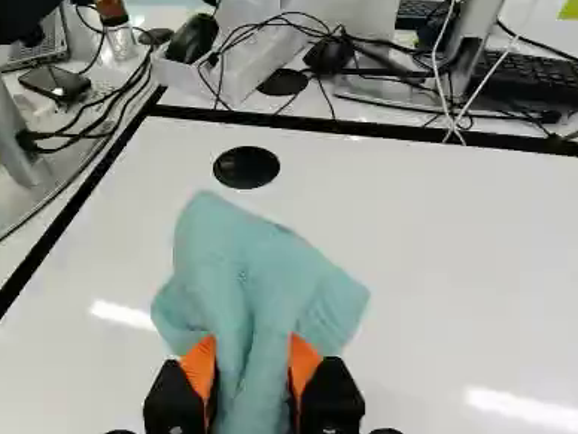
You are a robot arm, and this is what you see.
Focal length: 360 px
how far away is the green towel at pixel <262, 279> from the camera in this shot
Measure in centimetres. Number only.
17

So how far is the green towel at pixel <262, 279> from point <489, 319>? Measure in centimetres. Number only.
26

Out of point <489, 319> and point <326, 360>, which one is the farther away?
point <489, 319>

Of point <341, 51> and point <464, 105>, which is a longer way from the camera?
point <341, 51>

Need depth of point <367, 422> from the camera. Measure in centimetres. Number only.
26

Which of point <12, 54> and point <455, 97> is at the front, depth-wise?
point <455, 97>

